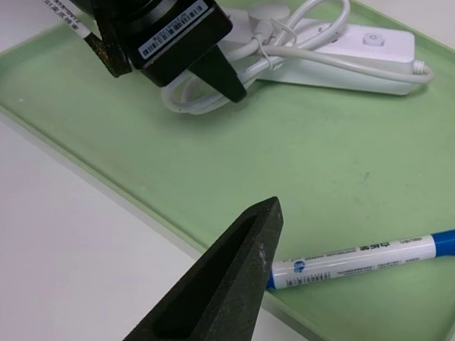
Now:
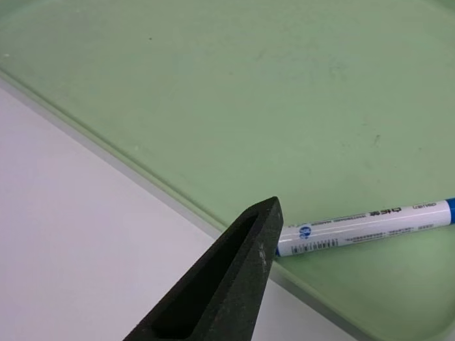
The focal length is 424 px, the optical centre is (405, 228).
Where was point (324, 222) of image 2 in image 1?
[317, 257]
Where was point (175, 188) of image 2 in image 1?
[177, 224]
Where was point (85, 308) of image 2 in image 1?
[90, 339]
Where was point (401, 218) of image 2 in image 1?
[390, 252]
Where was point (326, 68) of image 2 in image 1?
[319, 110]
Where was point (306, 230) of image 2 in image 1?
[300, 264]
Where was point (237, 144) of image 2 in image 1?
[236, 182]
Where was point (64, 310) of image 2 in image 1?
out of view
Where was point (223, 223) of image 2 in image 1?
hidden
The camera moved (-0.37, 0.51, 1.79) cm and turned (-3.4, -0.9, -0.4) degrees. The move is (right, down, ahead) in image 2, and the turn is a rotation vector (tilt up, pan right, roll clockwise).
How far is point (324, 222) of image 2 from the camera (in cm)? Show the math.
Match in image 1: (317, 257)
Lens distortion: small
With the camera's turn undone = (317, 257) rotated by (3.4, 0.9, 0.4) degrees = (324, 231)
Shift in y = 231 - 222 = 9 px, too small to triangulate
Depth ≈ 23.5 cm
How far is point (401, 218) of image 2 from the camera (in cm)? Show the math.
Match in image 1: (390, 252)
Lens distortion: small
With the camera's turn undone = (390, 252) rotated by (3.4, 0.9, 0.4) degrees = (397, 227)
Shift in y = 227 - 218 = 9 px, too small to triangulate
Depth ≈ 24.2 cm
